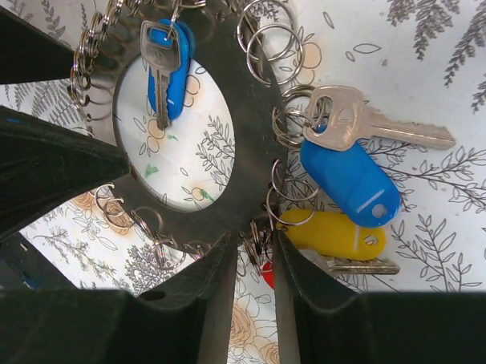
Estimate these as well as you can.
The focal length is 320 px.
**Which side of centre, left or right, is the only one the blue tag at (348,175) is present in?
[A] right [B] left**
A

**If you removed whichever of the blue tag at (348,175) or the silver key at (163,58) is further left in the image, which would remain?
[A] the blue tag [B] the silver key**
A

